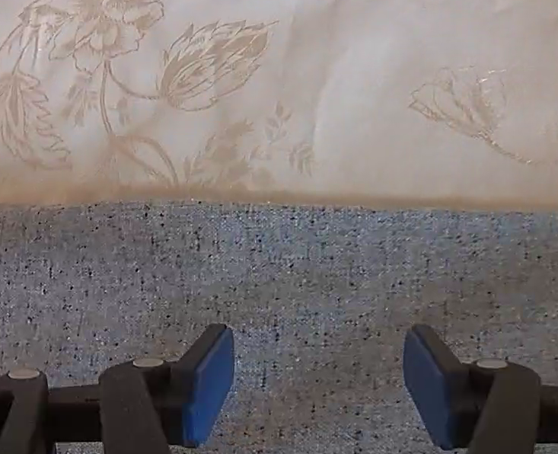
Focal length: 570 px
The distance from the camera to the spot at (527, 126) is 10.1 in.
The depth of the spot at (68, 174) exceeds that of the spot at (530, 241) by 1.9 in.
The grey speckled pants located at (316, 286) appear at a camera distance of 9.8 in.
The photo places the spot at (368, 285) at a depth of 9.6 in.
